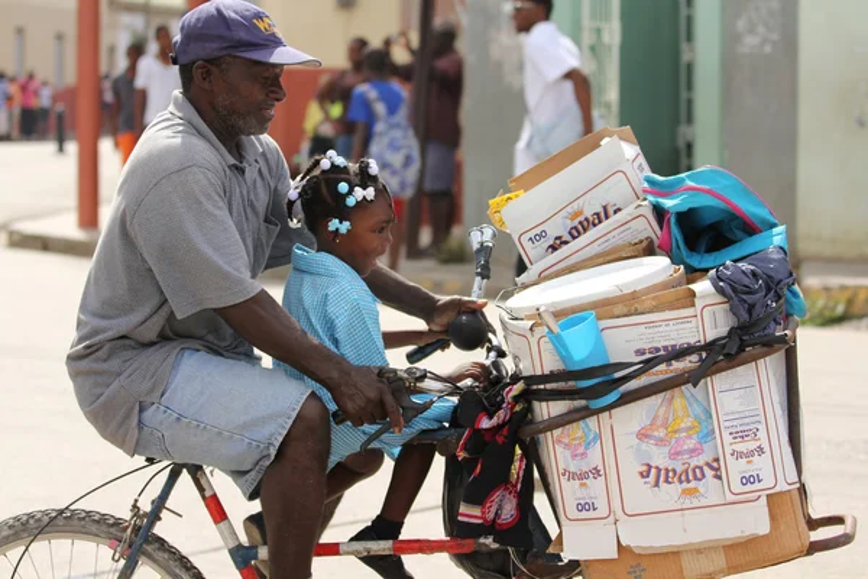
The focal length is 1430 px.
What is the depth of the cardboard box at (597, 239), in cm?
326.0
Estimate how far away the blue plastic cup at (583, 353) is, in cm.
290.0
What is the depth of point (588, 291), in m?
3.014
